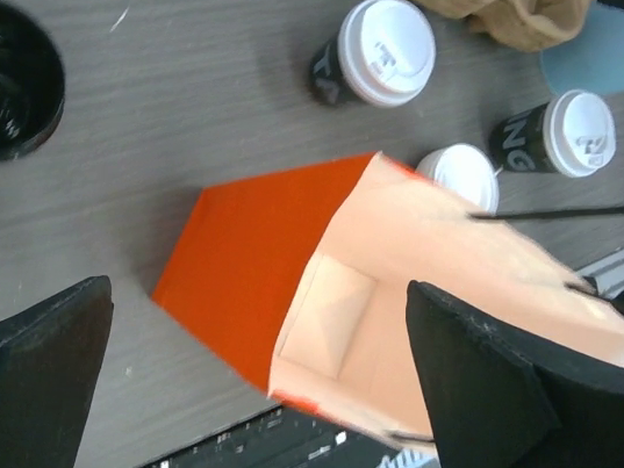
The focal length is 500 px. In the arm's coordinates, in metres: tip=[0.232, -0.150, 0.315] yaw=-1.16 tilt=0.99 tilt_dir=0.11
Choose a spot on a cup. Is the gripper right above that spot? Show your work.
Cup: at (373, 62)
Spot straight below the gripper: (120, 265)
Offset right in the picture: about 0.179 m
Offset up in the picture: about 0.162 m
Picture right, in the arm's axes = (cos(yaw), sin(yaw)) = (cos(-1.16), sin(-1.16)) = (0.399, -0.917)
Picture up, in the arm's axes = (-sin(yaw), cos(yaw)) = (0.917, 0.399)
Move = offset right * picture right + offset up * picture up = 0.179 * (0.399, -0.917) + 0.162 * (0.917, 0.399) = (0.220, -0.100) m
Target = tip + move = (0.232, -0.150) + (0.220, -0.100) = (0.452, -0.250) m
Length of the move = sqrt(0.220^2 + (-0.100)^2) = 0.242 m
Lined up (within 0.02 m)? 0.242 >= 0.02, so no
